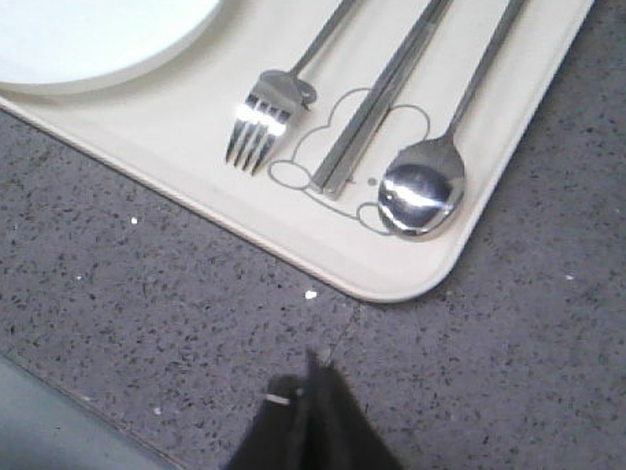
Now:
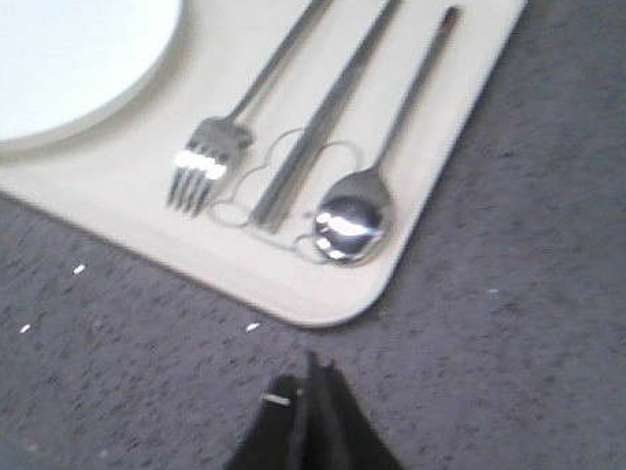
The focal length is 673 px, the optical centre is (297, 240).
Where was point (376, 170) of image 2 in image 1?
[446, 139]
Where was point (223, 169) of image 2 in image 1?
[284, 127]
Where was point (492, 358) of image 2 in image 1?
[564, 348]
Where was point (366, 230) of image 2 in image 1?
[434, 203]
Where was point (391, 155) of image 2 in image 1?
[463, 123]
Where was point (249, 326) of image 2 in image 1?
[308, 295]
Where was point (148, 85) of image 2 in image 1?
[210, 32]
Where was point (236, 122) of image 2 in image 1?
[298, 77]
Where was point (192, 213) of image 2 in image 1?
[251, 170]
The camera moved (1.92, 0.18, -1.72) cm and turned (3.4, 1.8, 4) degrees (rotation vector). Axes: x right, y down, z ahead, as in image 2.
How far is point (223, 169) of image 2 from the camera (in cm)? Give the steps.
Match in image 1: (284, 127)
Lens distortion: small
Without the rotation = (284, 127) rotated by (-3.4, -1.8, -4) degrees = (257, 169)
Disparity in x = 257 - 223 = 34 px
Pixels from centre = 257 - 297 = -40 px
Depth = (focal length * move right - pixels from centre * move ahead) / disparity = (673 * 1.92 - (-40) * (-1.72)) / 34 = (1292.16 - 68.8) / 34 = 1223.36 / 34 = 36.0 cm
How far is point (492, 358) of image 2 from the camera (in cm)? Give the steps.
Match in image 1: (564, 348)
Lens distortion: small
Without the rotation = (564, 348) rotated by (-3.4, -1.8, -4) degrees = (551, 370)
Disparity in x = 551 - 492 = 59 px
Pixels from centre = 551 - 297 = 254 px
Depth = (focal length * move right - pixels from centre * move ahead) / disparity = (673 * 1.92 - 254 * (-1.72)) / 59 = (1292.16 - (-436.88)) / 59 = 1729.04 / 59 = 29.3 cm
